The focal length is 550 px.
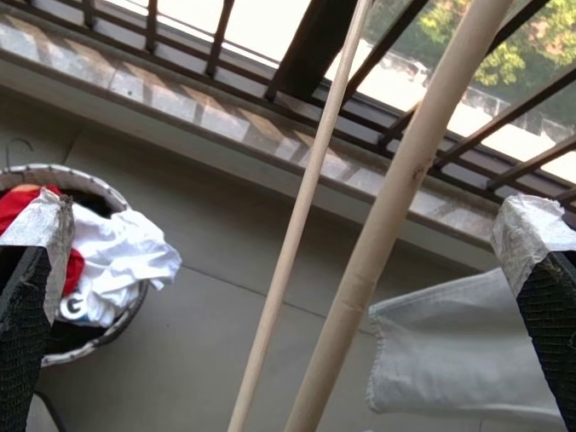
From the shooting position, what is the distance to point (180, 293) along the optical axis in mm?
1275

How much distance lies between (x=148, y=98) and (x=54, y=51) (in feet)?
0.67

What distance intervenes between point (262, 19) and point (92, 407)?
0.89 meters

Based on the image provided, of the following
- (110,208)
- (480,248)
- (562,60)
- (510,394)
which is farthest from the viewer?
(480,248)

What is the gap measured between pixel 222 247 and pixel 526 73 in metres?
0.74

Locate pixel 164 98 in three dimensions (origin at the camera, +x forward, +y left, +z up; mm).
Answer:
(1103, 246, 235)

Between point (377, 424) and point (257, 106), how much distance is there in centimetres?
78.8

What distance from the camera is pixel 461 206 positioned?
1204mm

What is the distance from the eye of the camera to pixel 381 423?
132.5 cm

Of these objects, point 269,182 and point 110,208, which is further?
point 269,182

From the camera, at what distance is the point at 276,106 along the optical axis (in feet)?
3.63

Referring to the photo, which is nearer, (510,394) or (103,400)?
(510,394)

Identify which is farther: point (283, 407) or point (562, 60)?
point (283, 407)

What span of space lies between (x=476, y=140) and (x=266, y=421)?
0.75 metres

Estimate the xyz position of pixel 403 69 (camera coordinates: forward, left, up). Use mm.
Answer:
(997, -200, 255)

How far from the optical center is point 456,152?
112.0 centimetres

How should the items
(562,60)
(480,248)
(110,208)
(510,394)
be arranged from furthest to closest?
(480,248), (110,208), (562,60), (510,394)

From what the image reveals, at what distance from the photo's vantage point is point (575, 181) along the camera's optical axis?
1198mm

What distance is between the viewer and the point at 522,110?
96.2cm

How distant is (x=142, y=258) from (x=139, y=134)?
0.41 meters

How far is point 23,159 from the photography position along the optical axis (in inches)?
49.79

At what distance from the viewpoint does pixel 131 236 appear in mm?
943

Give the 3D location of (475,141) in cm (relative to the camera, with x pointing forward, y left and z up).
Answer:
(107.8, -34.9, 13.9)
